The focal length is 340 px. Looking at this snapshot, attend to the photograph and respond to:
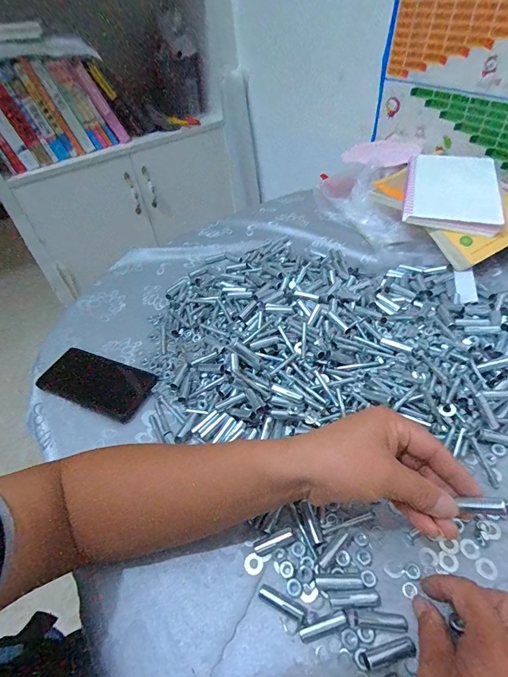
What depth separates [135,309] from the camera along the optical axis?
0.58m

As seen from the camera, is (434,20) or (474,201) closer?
(474,201)

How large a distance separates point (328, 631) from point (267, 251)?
0.56 metres

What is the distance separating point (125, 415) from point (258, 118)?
1.19 meters

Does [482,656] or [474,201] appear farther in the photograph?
[474,201]

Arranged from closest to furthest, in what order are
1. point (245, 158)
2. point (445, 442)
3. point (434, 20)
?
1. point (445, 442)
2. point (434, 20)
3. point (245, 158)

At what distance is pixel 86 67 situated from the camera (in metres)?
0.89

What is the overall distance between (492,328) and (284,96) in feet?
3.61

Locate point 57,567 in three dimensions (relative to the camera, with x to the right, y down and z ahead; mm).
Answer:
(-169, 197, 296)

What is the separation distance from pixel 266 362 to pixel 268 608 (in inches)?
9.93

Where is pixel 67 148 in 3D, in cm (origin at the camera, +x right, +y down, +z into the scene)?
(-51.5, -52.6, 95.3)

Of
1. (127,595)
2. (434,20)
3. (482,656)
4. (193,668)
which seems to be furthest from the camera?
(434,20)

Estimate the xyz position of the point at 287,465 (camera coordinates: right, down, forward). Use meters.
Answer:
(0.026, 0.097, 0.263)

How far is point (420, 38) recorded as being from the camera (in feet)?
2.20

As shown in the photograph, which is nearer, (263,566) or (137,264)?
(263,566)

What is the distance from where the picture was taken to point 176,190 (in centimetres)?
128.1

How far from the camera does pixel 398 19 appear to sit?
683 mm

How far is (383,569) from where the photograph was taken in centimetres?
30.6

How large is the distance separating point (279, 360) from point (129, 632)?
0.30 metres

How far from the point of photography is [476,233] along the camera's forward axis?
1.823 ft

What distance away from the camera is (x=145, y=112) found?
1.29 meters

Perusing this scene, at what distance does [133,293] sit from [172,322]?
0.12m

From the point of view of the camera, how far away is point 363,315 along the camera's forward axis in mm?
488
